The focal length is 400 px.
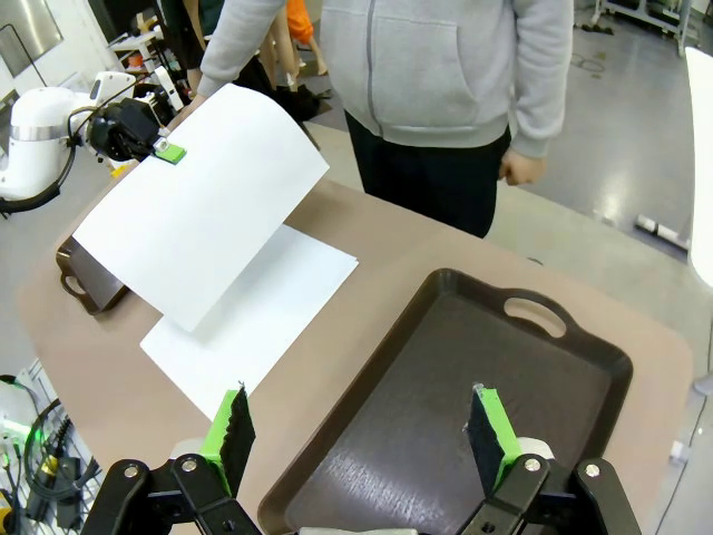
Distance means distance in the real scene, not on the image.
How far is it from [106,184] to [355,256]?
2707 mm

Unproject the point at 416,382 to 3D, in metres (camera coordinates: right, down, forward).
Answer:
(0.067, 0.121, 0.454)

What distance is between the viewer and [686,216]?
1.521 meters

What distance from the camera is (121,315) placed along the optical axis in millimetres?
598

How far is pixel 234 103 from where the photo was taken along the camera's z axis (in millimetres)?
477

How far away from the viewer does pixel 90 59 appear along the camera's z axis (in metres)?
2.949

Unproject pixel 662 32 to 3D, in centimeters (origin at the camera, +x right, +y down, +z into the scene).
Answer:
(325.8, -263.6, 275.8)

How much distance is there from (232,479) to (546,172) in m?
2.054

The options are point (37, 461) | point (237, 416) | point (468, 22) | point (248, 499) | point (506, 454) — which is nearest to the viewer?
point (506, 454)

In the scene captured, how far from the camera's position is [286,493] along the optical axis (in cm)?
39.2

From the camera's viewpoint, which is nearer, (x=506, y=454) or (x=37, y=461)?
(x=506, y=454)

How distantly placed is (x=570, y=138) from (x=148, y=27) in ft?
9.888

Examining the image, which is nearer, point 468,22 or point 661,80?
point 468,22

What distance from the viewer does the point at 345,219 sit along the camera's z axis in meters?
0.626

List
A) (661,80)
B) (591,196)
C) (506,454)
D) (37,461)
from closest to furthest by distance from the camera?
(506,454) → (37,461) → (591,196) → (661,80)

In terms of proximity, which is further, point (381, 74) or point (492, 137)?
point (492, 137)

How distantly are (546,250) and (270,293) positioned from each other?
136.2cm

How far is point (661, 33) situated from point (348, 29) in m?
4.476

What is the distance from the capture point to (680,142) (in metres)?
1.801

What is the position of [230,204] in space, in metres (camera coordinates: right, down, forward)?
(-0.154, -0.089, 0.460)

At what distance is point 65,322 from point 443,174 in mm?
800

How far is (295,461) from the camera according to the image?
15.78 inches

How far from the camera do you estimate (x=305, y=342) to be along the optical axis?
0.516 metres
